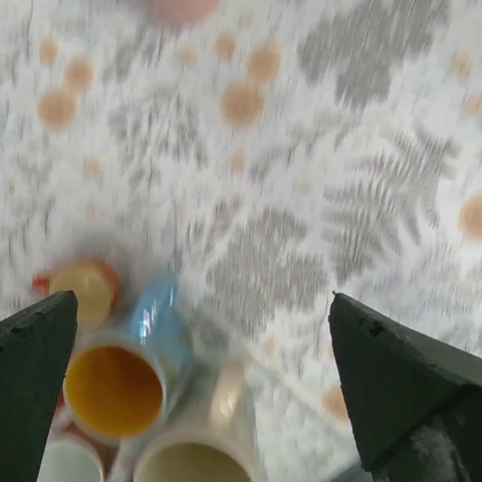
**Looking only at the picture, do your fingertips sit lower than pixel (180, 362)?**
No

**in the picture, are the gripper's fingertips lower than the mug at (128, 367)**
No

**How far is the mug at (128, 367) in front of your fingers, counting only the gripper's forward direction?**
~2.9 inches

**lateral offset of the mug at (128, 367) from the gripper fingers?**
Left: 2.5 inches

